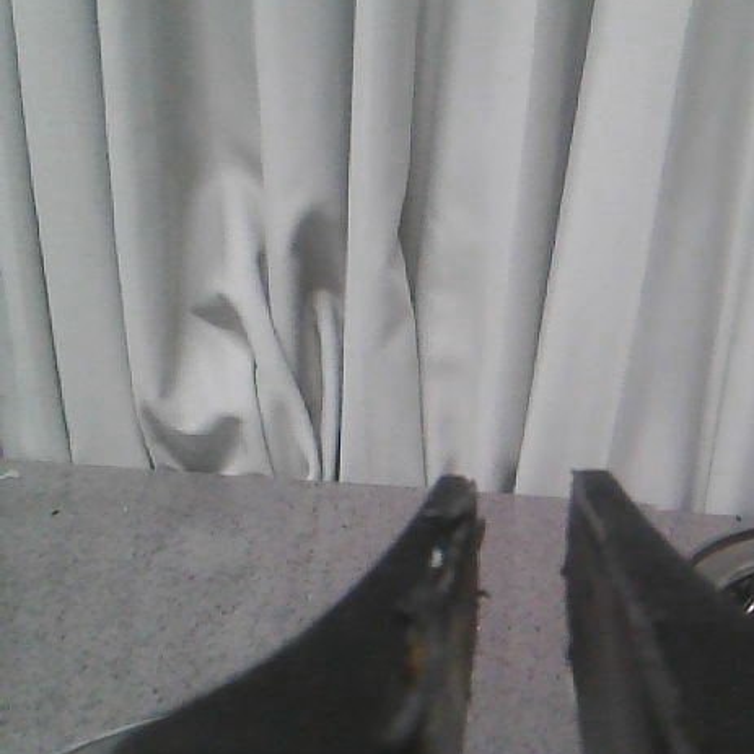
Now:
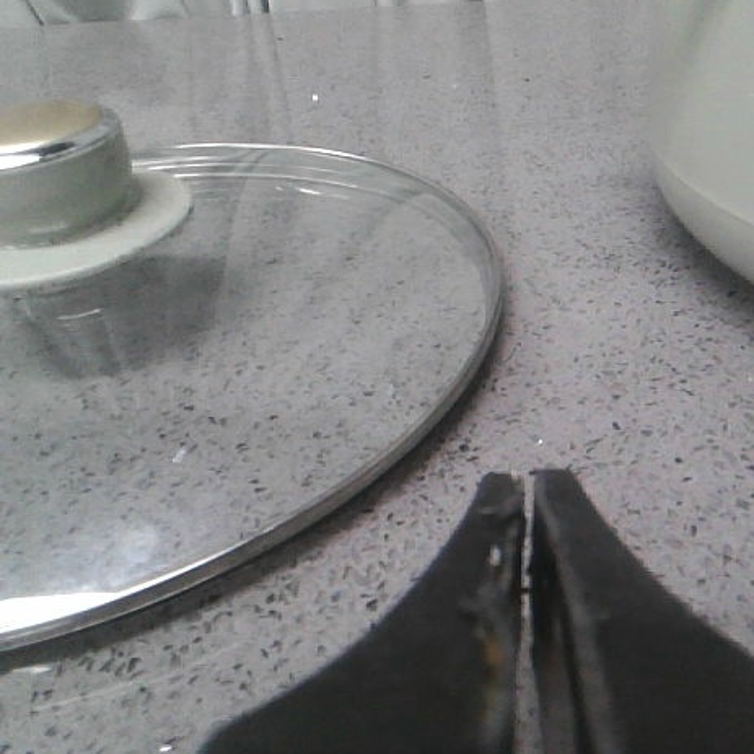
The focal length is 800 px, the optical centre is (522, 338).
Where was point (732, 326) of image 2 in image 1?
out of view
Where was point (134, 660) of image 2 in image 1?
out of view
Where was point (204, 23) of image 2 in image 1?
[285, 489]
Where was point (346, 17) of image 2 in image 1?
[400, 497]
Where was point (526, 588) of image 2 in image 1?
on the gripper
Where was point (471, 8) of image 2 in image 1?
[502, 503]
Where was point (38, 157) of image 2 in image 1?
out of view
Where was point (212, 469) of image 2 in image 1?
out of view
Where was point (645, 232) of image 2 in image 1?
out of view
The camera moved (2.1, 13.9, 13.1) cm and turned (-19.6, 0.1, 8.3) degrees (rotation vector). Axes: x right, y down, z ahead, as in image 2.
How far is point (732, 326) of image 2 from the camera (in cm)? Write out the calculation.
Match in image 1: out of view, so can't triangulate
Depth ≈ 23.7 cm
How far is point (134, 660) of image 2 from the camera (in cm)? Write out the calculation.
Match in image 1: out of view, so can't triangulate
Depth ≈ 15.3 cm
